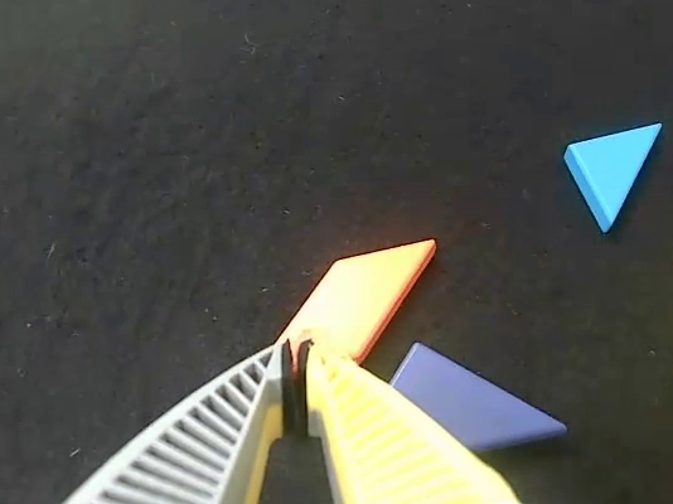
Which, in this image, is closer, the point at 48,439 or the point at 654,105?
the point at 48,439

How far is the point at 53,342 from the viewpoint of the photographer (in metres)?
0.206

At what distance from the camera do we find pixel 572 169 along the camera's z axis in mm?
208

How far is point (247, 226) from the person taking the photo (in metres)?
0.215

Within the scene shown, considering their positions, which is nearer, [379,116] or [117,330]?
[117,330]

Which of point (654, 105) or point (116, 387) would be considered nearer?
point (116, 387)

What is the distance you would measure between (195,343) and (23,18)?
0.689ft

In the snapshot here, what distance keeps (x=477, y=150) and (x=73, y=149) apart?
0.550ft

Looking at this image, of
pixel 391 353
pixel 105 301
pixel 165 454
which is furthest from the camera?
pixel 105 301

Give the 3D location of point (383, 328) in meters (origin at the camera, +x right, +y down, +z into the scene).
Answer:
(0.015, 0.025, 0.186)

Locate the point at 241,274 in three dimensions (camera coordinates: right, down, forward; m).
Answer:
(-0.034, 0.008, 0.206)

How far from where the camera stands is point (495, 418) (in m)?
0.162

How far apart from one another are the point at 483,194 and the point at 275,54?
0.114m

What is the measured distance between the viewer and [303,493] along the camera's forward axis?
0.556ft

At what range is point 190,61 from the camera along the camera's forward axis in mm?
260

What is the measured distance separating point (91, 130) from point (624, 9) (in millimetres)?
230

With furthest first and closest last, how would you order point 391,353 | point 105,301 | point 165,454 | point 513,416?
point 105,301 → point 391,353 → point 513,416 → point 165,454

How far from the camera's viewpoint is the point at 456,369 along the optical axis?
0.170 metres

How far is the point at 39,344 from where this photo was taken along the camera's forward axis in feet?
0.679

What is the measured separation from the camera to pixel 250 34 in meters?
0.264

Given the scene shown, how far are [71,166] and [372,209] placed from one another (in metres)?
0.130

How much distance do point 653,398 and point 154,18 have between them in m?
0.261

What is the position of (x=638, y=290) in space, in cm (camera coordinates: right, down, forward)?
(9.5, 1.2, 18.5)
